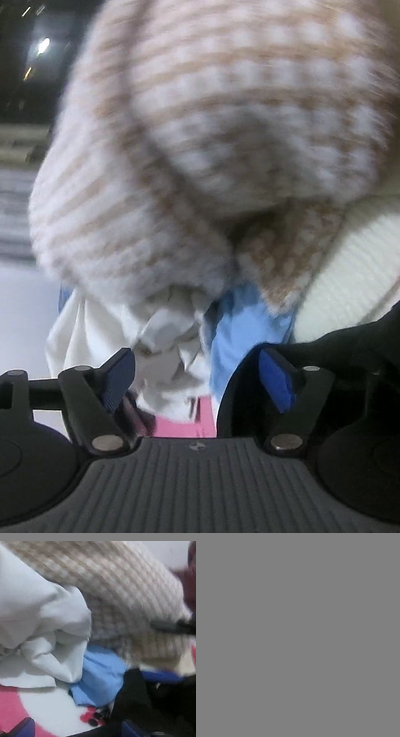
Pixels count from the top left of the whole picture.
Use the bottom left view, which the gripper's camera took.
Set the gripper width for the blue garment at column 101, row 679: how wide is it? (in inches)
1.6
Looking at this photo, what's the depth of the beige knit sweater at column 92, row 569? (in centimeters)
19.5
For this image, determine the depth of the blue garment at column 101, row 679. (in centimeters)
21.5
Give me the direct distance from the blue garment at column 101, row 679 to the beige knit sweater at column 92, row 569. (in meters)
0.109
